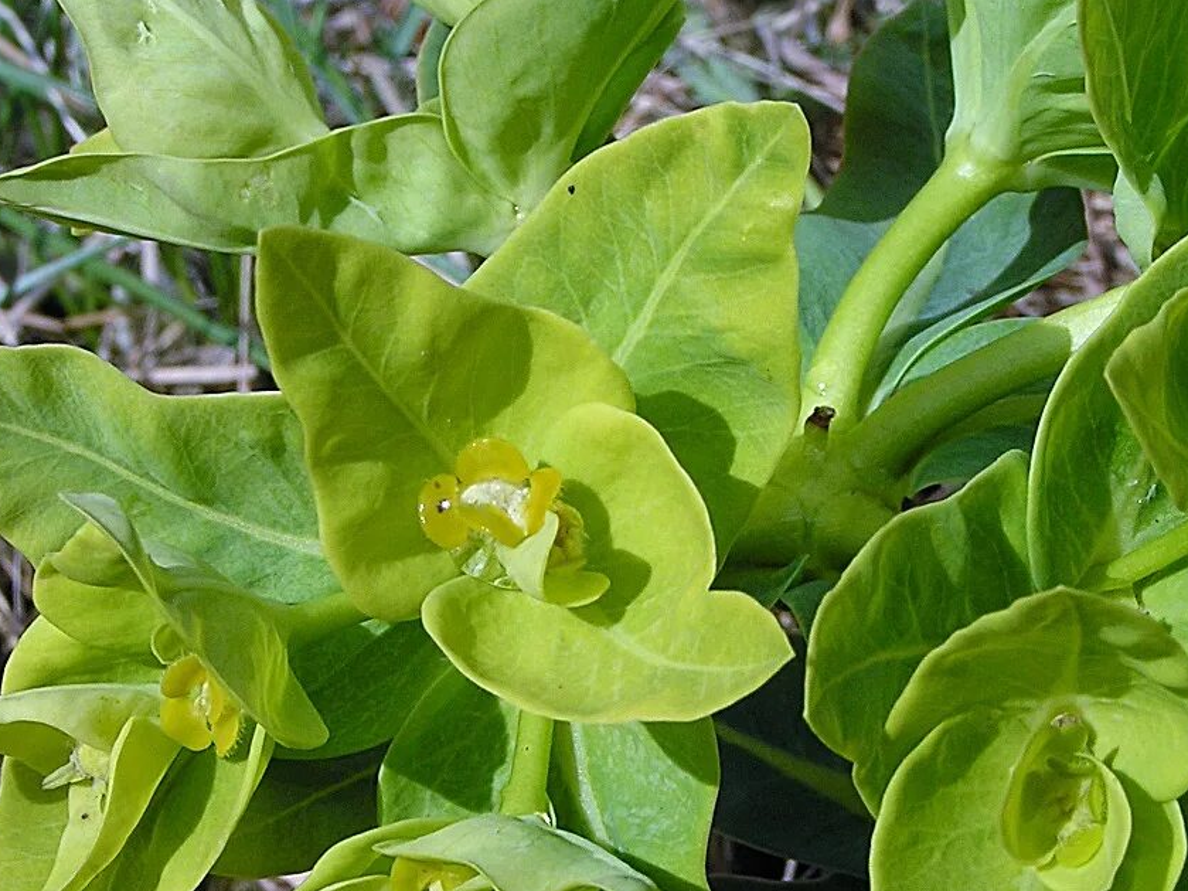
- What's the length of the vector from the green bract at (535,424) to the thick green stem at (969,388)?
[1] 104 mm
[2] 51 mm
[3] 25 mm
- [3] 25 mm
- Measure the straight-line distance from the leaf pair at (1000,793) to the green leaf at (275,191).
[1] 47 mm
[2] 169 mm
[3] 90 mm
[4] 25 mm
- [1] 47 mm
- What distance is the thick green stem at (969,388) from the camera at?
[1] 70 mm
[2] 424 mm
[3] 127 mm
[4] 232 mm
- [3] 127 mm
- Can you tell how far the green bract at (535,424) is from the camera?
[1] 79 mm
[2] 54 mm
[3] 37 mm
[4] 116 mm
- [4] 116 mm
